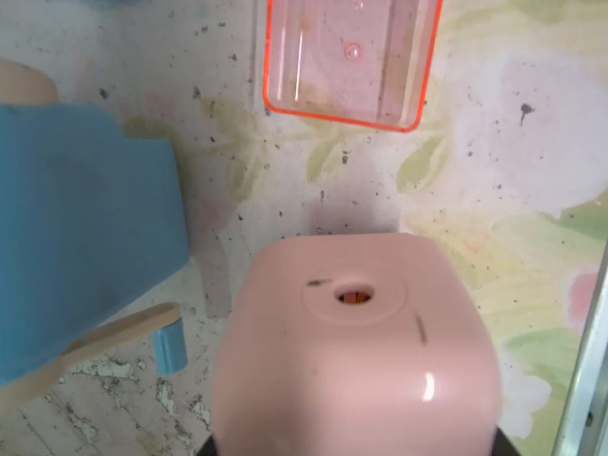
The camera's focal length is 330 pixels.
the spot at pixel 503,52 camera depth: 0.115 m.
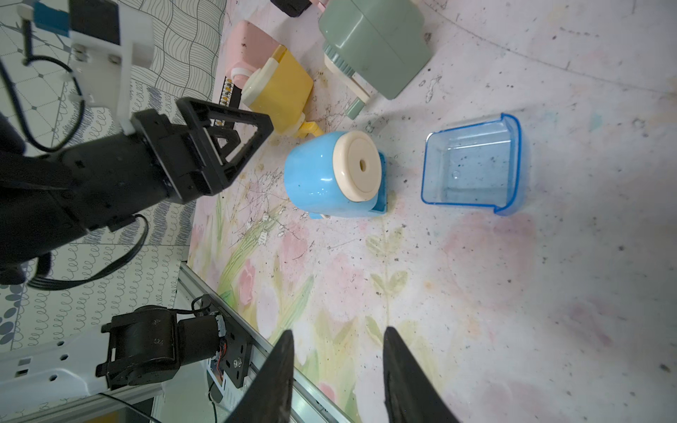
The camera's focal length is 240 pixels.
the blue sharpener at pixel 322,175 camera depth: 0.169 m.
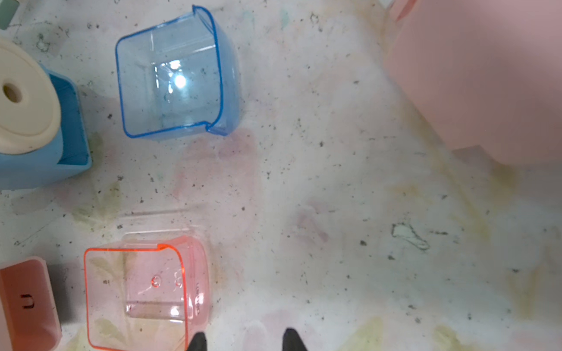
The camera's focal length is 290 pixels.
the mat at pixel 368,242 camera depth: 0.155 m.
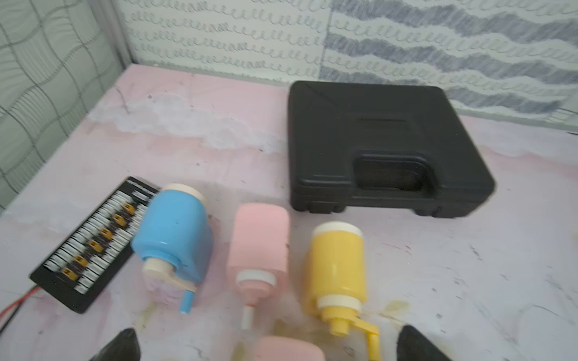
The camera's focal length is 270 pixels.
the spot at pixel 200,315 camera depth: 0.265 m.
